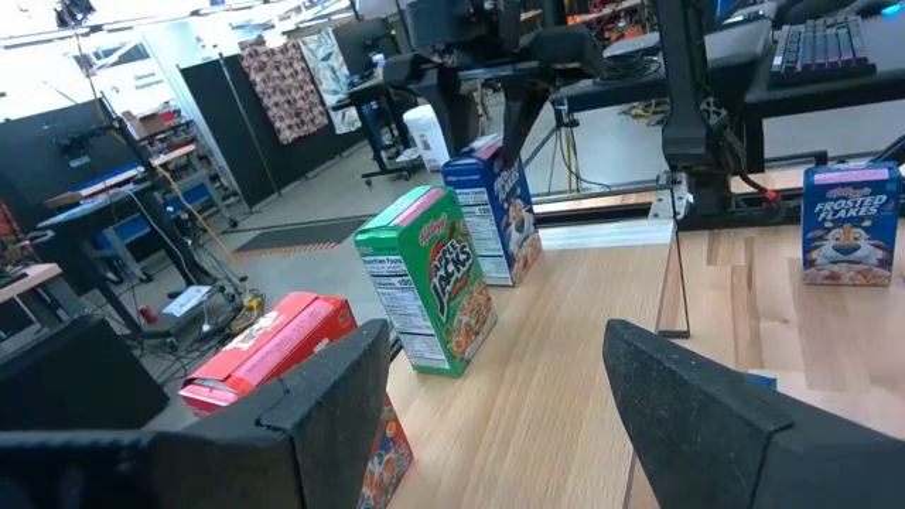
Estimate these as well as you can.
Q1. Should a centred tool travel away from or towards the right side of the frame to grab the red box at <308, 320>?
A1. away from

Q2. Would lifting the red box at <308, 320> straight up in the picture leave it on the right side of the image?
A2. no

